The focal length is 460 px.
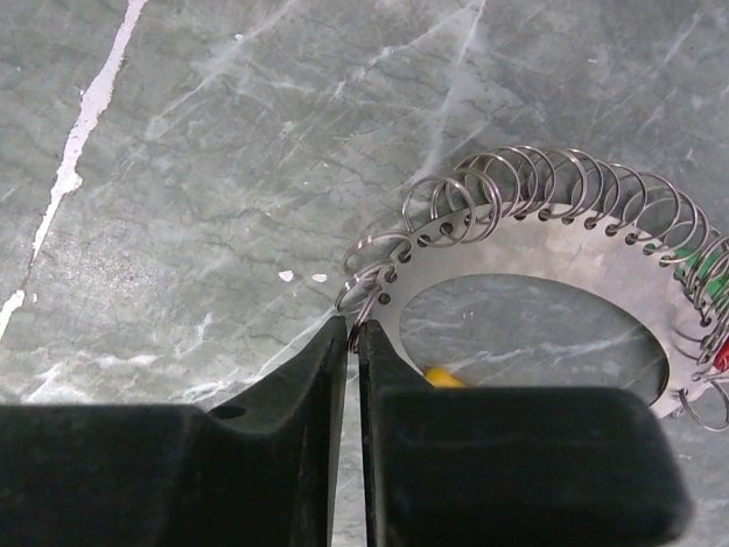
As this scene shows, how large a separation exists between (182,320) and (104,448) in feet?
0.412

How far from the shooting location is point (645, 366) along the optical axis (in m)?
0.182

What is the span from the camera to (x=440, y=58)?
0.133m

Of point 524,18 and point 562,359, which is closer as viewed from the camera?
point 524,18

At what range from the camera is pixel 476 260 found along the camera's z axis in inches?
6.14

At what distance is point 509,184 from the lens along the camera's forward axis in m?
0.149

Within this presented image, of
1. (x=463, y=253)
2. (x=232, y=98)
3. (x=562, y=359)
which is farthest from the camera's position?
(x=562, y=359)

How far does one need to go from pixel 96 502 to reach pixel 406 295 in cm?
13.2

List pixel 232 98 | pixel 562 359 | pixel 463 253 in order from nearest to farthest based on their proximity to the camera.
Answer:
pixel 232 98
pixel 463 253
pixel 562 359

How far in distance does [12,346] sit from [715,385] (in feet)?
0.855

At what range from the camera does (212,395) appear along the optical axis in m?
0.162

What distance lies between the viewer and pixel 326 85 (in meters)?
0.132

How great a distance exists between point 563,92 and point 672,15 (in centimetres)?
3.9

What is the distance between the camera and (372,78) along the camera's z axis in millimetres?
133

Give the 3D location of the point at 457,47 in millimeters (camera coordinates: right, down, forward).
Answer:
(27, -66, 133)

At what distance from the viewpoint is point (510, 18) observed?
0.433ft

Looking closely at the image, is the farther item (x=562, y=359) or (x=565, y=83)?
(x=562, y=359)

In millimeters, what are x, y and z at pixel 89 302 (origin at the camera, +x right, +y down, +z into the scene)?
(-87, 9, 145)

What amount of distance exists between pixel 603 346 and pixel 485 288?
0.188ft

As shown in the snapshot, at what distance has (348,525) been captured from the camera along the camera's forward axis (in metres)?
0.190

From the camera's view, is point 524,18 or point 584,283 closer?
point 524,18

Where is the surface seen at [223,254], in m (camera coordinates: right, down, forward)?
(-0.044, -0.006, 0.145)

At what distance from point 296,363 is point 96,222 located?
0.081 meters
